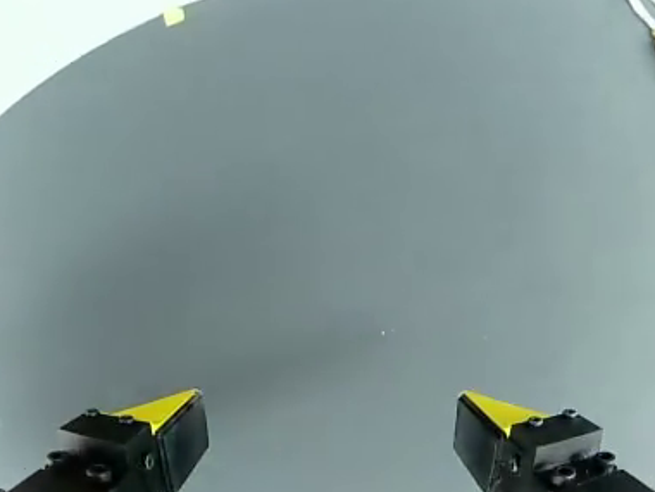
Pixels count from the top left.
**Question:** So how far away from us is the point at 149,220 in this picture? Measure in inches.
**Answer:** 8.8 in

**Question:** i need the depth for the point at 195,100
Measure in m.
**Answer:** 0.227 m

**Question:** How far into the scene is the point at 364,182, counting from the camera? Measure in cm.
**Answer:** 23.3 cm

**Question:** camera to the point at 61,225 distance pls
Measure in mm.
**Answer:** 218 mm

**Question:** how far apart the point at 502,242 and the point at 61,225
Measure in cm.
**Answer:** 32.1 cm

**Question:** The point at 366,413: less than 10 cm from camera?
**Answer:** No

